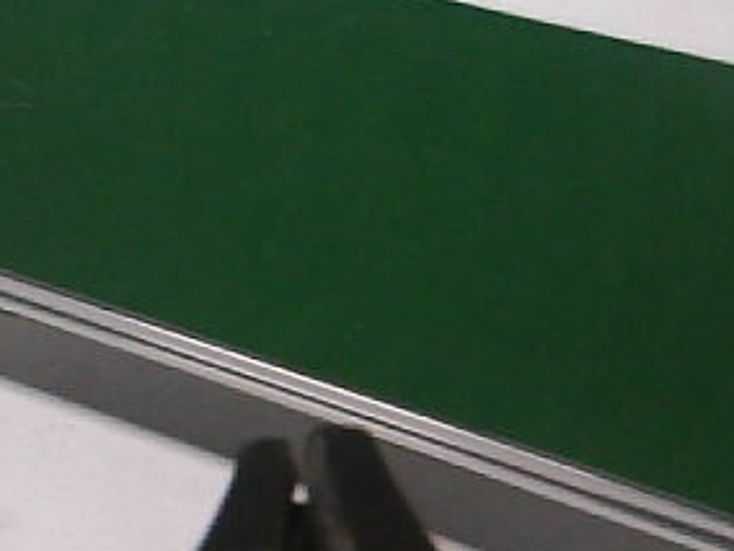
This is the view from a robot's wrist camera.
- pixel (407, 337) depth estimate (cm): 34.6
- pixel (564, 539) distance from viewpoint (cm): 35.5
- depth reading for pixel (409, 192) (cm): 37.4
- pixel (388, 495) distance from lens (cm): 9.8
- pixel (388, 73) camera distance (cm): 40.0
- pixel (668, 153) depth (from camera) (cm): 37.8
